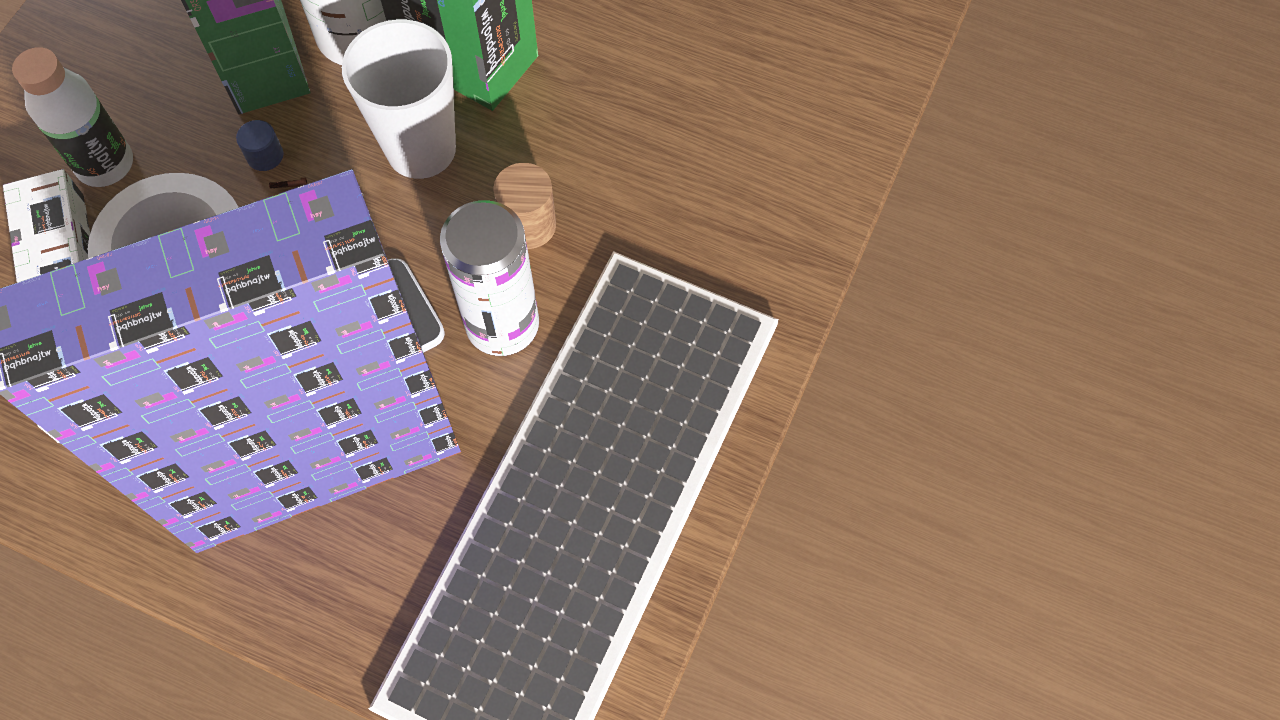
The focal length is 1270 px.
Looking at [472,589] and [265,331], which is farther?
[472,589]

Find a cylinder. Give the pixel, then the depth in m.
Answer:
(259, 145), 0.941 m

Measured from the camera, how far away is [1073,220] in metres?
1.937

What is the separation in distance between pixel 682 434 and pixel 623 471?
1.92 inches

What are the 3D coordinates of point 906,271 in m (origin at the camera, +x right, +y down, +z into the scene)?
(0.399, -0.133, 1.902)

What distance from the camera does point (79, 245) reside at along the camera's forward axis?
2.971ft

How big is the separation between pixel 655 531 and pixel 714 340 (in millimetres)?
144

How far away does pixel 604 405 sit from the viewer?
2.870ft

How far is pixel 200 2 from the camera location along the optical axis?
2.851 ft

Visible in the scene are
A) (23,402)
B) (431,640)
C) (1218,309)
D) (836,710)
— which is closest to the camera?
(23,402)

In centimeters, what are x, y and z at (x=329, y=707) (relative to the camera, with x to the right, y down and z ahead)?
(-40.3, 45.1, 164.8)

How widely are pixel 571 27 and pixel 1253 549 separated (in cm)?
125.8

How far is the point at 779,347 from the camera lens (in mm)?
908

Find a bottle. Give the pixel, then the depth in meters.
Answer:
[72,118], 0.885 meters

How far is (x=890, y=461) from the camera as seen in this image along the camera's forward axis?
178.3 centimetres

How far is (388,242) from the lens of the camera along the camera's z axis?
0.941 meters

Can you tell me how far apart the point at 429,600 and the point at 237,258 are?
30.0 centimetres

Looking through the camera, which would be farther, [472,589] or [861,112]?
[861,112]

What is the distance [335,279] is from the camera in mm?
613
